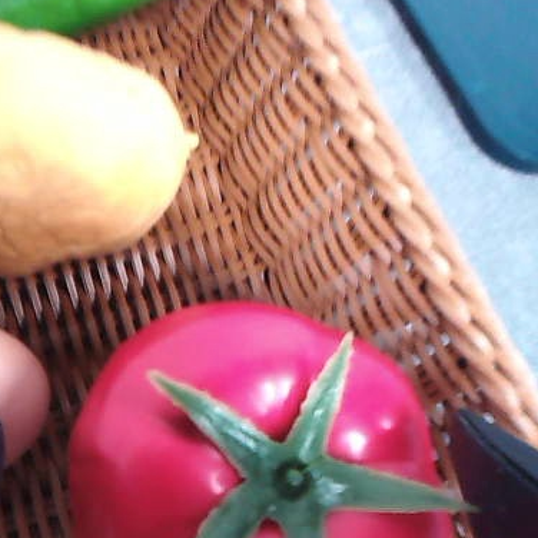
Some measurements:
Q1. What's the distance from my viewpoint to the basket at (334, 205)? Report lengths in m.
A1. 0.182

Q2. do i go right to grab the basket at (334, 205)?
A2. Yes

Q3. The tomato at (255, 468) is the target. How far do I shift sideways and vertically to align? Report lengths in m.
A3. right 0.004; down 0.004

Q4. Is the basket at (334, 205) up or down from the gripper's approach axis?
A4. up

